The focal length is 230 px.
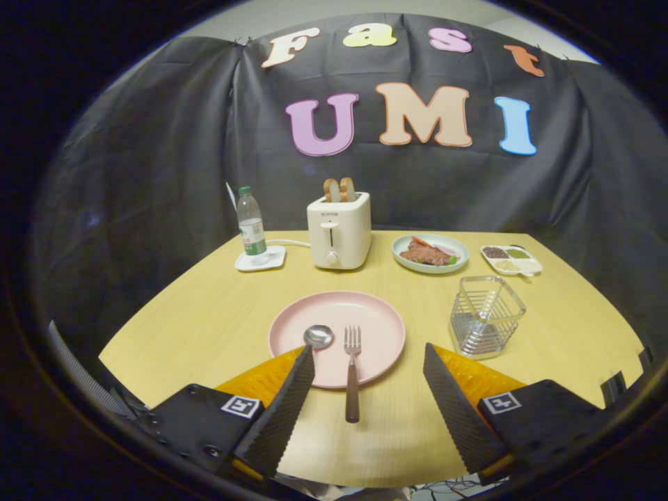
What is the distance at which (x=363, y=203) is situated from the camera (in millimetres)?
539

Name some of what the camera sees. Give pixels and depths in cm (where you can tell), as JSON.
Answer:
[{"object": "water bottle", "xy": [251, 223]}, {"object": "empty wire cutlery holder", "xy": [484, 316]}, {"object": "spoon", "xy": [318, 337], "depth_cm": 32.9}, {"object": "small divided dish", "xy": [511, 259], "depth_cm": 47.2}, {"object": "fork", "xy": [352, 369], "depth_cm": 25.6}, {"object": "pink plate", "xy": [374, 320], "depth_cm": 36.4}]

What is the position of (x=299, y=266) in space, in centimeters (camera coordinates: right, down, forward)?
(-9.2, 4.6, 59.7)

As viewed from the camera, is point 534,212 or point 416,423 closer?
point 416,423

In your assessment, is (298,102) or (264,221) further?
(264,221)

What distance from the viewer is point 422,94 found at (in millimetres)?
616

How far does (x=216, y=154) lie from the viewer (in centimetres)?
81.0

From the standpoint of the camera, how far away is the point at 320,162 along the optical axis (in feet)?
2.728

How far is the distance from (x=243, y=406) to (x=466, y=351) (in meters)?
0.293

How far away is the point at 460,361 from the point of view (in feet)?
0.333

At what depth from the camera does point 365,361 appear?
0.284 metres

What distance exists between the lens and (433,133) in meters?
0.680

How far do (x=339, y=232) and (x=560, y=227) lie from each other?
94.4cm

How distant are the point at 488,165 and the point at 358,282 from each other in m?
0.710

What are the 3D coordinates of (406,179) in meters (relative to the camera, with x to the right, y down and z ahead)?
(0.263, -0.308, 0.786)

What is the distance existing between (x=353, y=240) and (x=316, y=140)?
55.9cm

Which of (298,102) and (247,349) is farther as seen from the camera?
(298,102)

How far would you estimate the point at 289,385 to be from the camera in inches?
3.67
